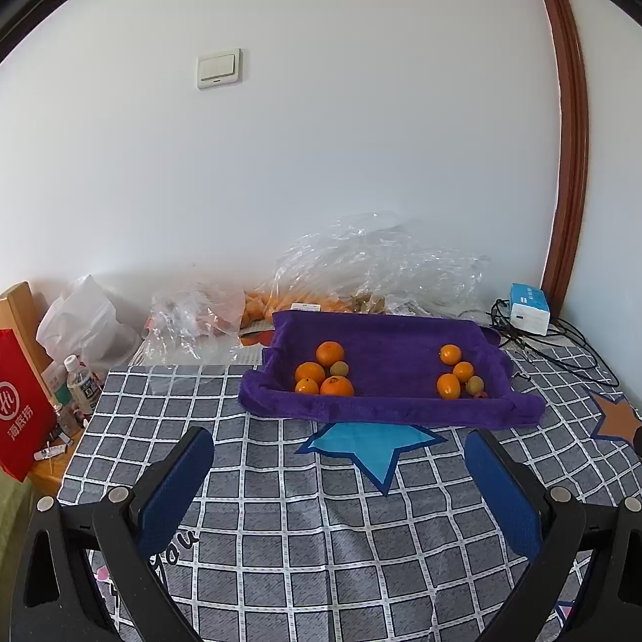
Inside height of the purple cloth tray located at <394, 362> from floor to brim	3 centimeters
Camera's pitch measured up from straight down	60 deg
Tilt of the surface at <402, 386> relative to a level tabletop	1 deg
